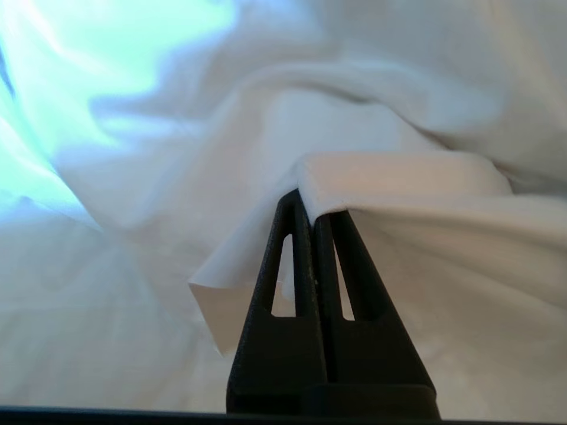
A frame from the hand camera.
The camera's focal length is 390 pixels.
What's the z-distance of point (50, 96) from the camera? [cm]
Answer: The depth is 26.5 cm.
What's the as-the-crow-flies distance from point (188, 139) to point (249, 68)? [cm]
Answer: Straight line: 6.0 cm.
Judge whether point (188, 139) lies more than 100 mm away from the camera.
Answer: yes
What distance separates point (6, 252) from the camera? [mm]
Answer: The camera is 258 mm from point (6, 252).
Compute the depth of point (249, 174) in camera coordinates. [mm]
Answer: Estimated at 226 mm.
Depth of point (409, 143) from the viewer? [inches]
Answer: Maybe 8.7 in.
